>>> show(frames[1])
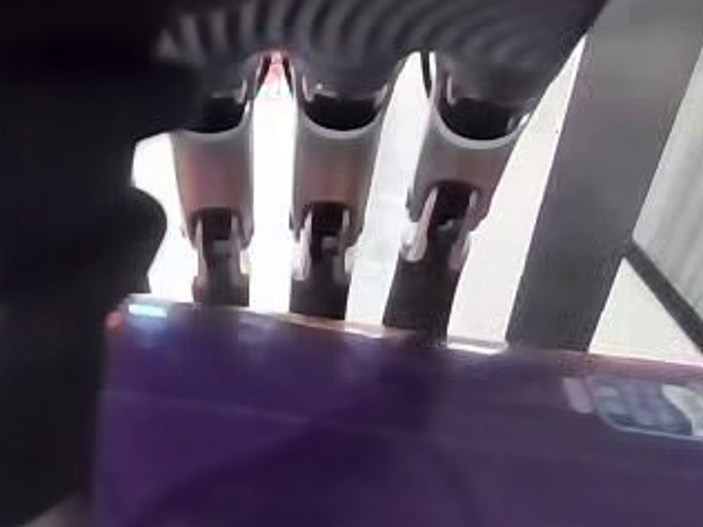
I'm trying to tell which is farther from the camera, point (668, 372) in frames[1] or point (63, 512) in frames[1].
point (668, 372) in frames[1]

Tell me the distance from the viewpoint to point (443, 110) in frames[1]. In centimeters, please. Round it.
12 cm

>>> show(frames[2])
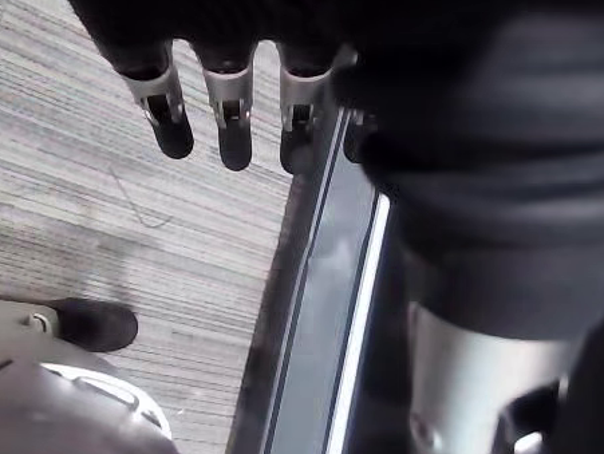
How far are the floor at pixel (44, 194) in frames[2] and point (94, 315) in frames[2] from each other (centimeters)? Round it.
17 cm

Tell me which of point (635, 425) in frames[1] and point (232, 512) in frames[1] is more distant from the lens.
point (635, 425) in frames[1]

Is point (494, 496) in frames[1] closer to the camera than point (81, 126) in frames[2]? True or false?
true

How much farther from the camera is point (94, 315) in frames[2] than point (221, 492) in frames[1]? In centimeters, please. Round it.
42 cm

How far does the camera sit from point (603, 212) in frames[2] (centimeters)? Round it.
6 cm

